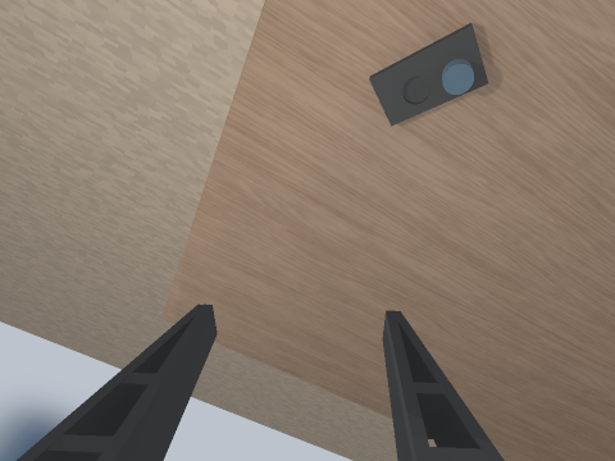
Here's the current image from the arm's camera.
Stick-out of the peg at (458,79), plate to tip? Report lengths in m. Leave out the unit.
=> 0.014
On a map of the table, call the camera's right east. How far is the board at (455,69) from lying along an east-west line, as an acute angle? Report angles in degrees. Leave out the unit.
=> 34
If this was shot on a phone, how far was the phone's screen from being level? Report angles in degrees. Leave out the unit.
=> 45
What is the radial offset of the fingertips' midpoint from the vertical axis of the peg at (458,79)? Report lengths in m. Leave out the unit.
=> 0.065
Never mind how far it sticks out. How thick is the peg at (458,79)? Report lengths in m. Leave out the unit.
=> 0.025
